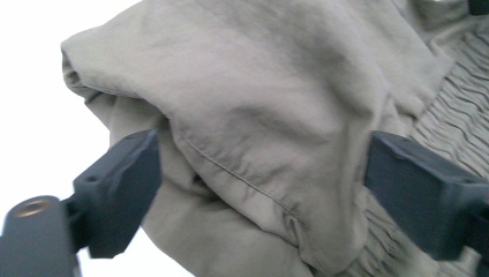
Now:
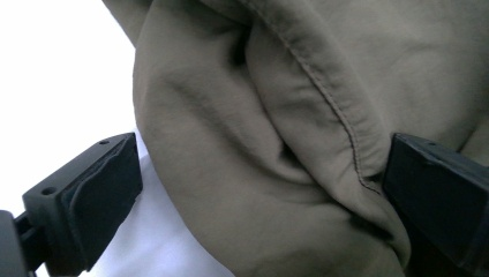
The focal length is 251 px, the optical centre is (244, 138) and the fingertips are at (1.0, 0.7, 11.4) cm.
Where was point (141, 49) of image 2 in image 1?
[111, 129]
